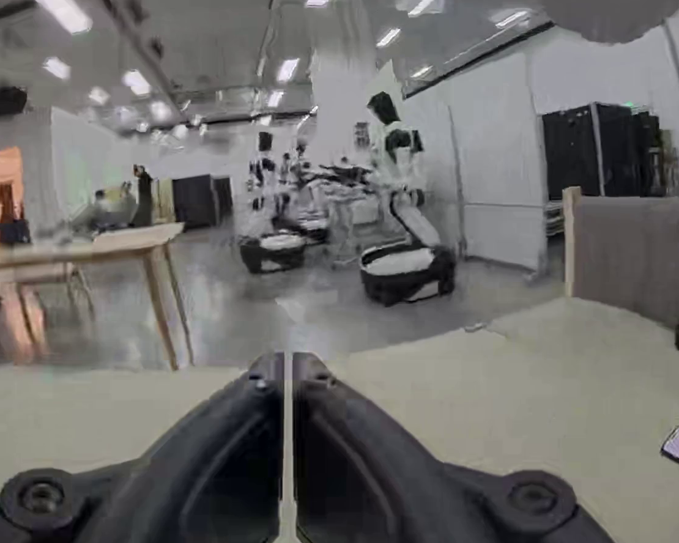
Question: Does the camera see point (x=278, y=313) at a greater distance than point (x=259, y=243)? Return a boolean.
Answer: false

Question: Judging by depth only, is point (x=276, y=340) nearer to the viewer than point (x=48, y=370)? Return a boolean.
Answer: false

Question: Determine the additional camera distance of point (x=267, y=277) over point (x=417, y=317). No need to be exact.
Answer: about 1.4 m

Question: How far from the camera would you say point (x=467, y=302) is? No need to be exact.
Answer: about 2.4 m

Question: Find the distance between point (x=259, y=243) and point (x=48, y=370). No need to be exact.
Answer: about 2.8 m

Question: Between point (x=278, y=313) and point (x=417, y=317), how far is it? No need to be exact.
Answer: about 1.0 m

